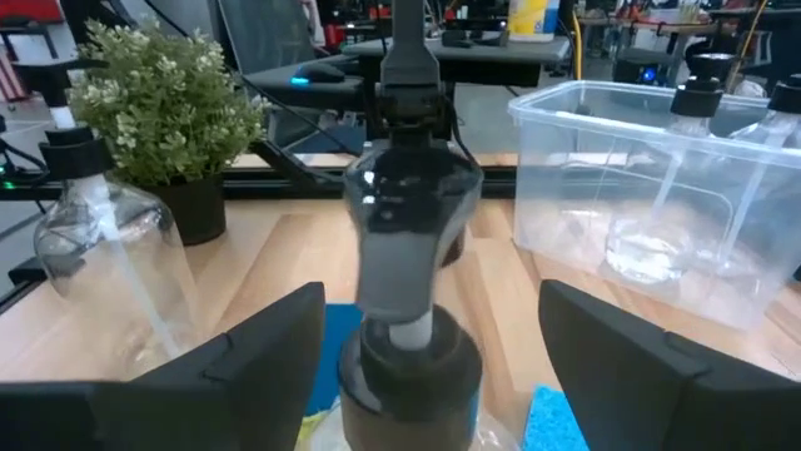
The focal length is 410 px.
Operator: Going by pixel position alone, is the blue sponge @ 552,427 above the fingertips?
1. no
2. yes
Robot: 1
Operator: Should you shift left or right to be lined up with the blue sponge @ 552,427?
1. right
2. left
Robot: 1
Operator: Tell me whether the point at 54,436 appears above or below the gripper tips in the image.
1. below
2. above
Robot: 1
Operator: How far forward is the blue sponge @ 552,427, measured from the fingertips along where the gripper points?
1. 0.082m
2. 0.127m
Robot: 1
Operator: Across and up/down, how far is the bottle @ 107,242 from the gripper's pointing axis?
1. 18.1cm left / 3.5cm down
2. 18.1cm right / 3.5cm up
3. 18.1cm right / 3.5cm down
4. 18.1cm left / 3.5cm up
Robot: 1
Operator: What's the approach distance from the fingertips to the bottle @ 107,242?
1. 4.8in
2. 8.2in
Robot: 1
